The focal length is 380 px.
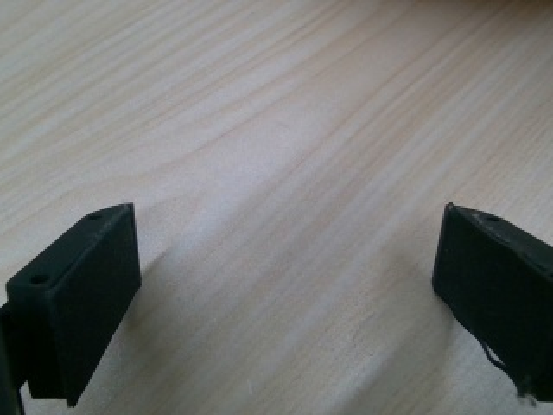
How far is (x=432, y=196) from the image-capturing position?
4.64 inches

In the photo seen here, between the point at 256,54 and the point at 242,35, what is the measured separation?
13 millimetres

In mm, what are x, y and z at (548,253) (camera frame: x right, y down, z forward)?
(48, 8, 69)

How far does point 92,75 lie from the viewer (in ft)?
0.454

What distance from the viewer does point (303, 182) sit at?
119mm

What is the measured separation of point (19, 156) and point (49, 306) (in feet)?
0.282

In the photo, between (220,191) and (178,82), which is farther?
(178,82)

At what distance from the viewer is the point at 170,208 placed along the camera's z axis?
0.113 m

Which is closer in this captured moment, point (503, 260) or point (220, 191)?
point (503, 260)

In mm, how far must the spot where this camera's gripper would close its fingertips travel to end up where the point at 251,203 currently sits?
14

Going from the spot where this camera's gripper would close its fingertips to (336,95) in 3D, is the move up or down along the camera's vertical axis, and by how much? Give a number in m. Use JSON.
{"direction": "up", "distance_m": 0.048}

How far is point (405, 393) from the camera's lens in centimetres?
9.2

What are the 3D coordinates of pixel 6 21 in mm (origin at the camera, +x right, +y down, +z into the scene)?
(-115, -79, 151)

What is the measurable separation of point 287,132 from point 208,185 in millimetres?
33

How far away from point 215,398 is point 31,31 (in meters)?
0.158

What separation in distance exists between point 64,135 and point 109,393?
8.5cm

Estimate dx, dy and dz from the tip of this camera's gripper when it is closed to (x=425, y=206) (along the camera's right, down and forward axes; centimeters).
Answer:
(4.2, -0.8, 0.2)

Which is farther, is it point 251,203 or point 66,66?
point 66,66

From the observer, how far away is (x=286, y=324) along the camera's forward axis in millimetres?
98

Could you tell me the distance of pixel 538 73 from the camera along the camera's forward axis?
14.4 centimetres

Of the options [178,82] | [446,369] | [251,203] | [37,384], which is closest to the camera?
[37,384]

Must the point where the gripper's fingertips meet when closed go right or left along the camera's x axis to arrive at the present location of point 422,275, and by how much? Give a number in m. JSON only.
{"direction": "right", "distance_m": 0.037}

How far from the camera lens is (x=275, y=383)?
92mm

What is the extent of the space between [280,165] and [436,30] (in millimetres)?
92

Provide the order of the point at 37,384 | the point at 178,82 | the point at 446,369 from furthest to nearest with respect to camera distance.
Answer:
the point at 178,82 > the point at 446,369 > the point at 37,384

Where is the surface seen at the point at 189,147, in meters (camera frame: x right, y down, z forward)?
(-0.029, -0.020, 0.124)

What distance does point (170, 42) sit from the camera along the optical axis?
0.484ft
